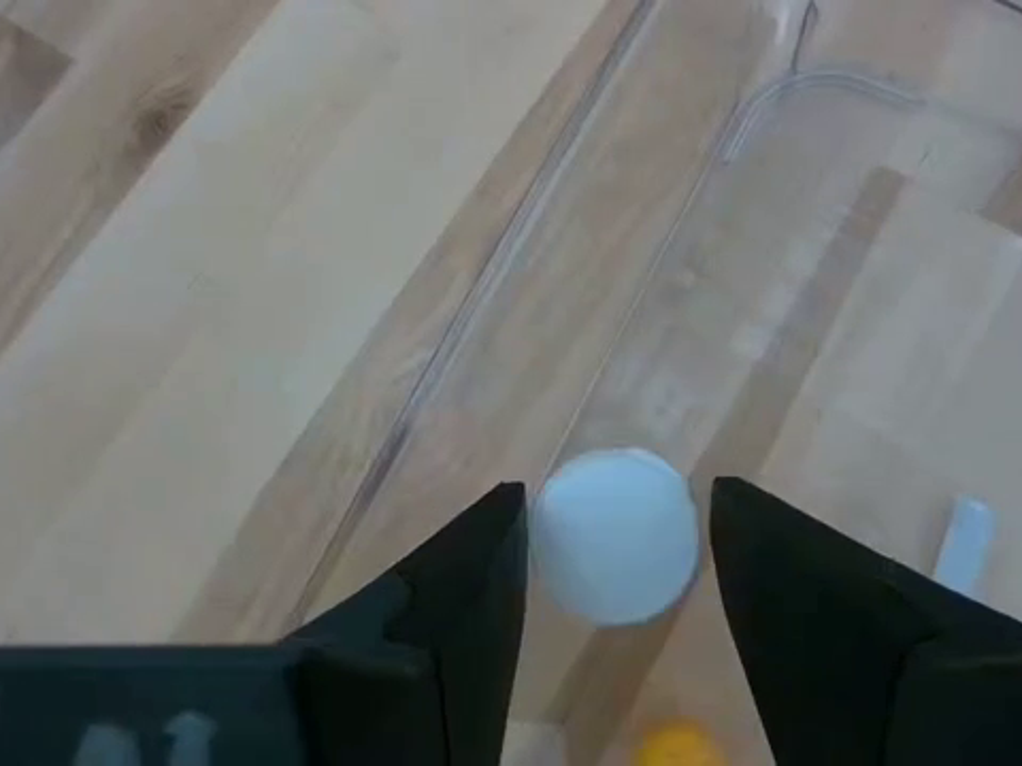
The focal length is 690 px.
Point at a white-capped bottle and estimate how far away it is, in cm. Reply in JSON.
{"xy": [614, 535], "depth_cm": 10.1}
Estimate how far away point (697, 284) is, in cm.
18.1
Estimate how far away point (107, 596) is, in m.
0.17
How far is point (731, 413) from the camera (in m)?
0.17
